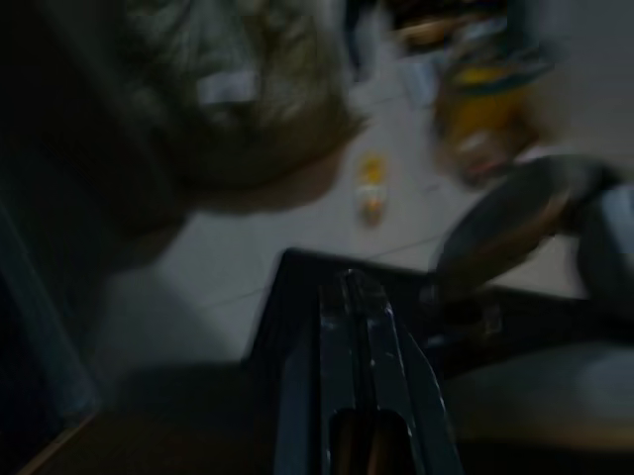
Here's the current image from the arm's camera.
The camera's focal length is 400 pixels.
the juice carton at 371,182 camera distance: 116cm
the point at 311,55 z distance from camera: 100cm
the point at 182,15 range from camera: 94cm
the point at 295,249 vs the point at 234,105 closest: the point at 234,105
